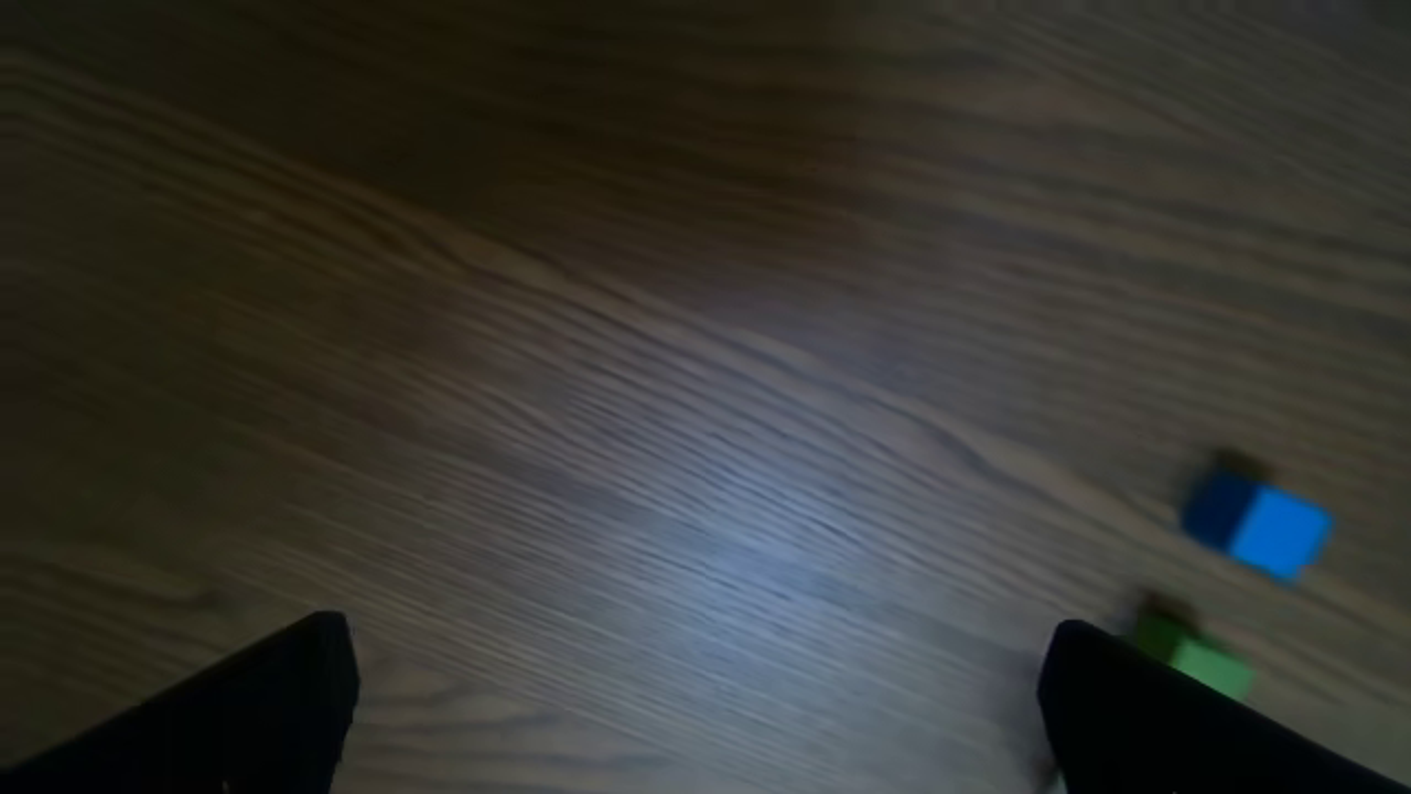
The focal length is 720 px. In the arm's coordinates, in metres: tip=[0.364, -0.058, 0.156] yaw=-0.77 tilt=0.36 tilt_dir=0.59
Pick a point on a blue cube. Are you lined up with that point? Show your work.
Blue cube: at (1251, 519)
Going straight down, the gripper lands at: (685, 443)
Offset right in the image: about 0.191 m
Offset up in the image: about -0.021 m
Image right, in the arm's axes = (cos(yaw), sin(yaw)) = (cos(-0.77), sin(-0.77)) = (0.718, -0.696)
Image up, in the arm's axes = (-sin(yaw), cos(yaw)) = (0.696, 0.718)
Move = offset right * image right + offset up * image up = 0.191 * (0.718, -0.696) + (-0.021) * (0.696, 0.718) = (0.123, -0.148) m
Goal = tip + move = (0.364, -0.058) + (0.123, -0.148) = (0.487, -0.206) m
Length of the move = sqrt(0.123^2 + (-0.148)^2) = 0.192 m
Lined up (within 0.02 m)? 0.192 >= 0.02, so no
